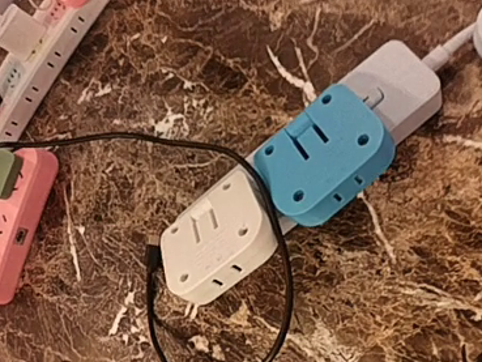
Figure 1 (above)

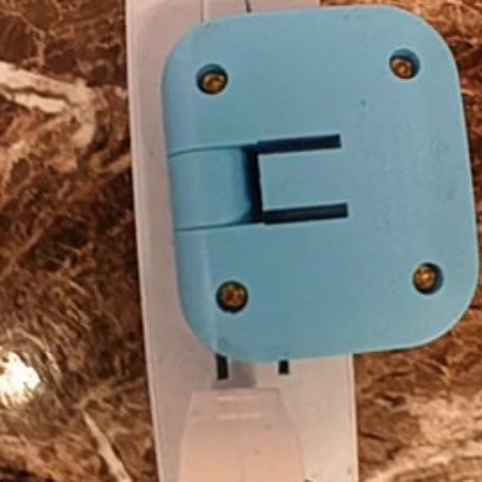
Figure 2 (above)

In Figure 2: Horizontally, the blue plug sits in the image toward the right.
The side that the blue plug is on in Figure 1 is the right.
